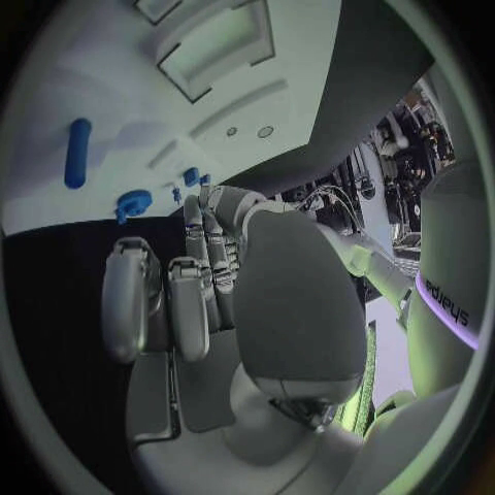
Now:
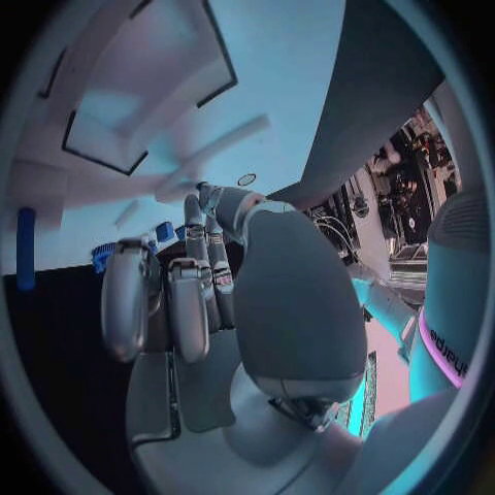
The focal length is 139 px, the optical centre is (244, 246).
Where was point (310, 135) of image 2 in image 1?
[317, 100]
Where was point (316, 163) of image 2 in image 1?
[322, 127]
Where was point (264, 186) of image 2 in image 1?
[279, 143]
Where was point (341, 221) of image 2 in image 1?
[345, 192]
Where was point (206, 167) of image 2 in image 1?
[239, 115]
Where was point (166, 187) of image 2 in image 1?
[204, 129]
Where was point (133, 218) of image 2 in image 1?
[167, 159]
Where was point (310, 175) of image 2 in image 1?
[317, 140]
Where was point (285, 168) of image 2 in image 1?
[296, 128]
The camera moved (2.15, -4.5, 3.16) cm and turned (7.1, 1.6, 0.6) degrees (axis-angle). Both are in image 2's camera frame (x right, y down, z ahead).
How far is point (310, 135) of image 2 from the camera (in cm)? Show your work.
Same point in image 1: (317, 100)
Lens distortion: too large to triangulate
Estimated depth ≈ 11.9 cm
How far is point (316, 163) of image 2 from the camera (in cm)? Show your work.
Same point in image 1: (322, 127)
Lens distortion: too large to triangulate
Estimated depth ≈ 18.6 cm
